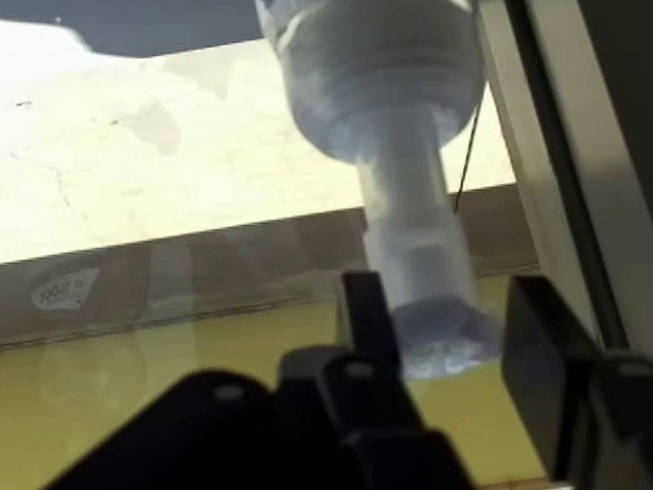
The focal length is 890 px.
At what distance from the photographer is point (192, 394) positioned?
0.387 ft

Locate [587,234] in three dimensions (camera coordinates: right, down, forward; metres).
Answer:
(0.086, -0.004, 0.301)

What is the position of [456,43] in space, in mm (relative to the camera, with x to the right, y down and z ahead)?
(26, -41, 184)

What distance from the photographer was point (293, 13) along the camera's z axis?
187 millimetres

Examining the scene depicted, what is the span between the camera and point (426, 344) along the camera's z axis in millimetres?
161

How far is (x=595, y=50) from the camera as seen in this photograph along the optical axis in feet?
0.89

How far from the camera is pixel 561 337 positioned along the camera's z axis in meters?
0.15

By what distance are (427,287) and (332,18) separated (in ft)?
0.19

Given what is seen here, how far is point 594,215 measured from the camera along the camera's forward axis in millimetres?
298

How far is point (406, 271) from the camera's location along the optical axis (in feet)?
0.55

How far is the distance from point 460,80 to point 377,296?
54mm

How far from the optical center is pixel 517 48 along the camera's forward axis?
34.0 cm

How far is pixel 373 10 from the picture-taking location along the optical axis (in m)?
0.18

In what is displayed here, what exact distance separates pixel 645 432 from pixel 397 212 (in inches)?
2.83

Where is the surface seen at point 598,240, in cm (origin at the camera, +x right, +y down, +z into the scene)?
(8.8, -0.2, 29.6)
